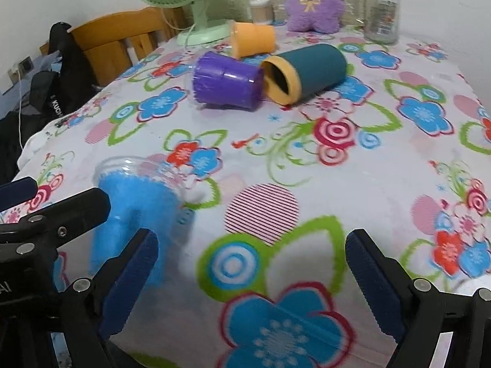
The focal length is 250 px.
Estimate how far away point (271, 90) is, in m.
0.323
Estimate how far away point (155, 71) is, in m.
0.475
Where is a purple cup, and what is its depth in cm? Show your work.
Position in the image: (224, 80)
Edge pixels: (224, 105), (231, 57)
Apparent span = √((231 - 224)² + (105 - 57)²) = 49 px
Real span ≈ 5.8 cm
Distance = focal length · real span / apparent span = 250 · 5.8 / 49 = 29.6 cm
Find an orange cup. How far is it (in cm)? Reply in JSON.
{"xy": [249, 39], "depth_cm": 39.8}
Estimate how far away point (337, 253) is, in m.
0.165
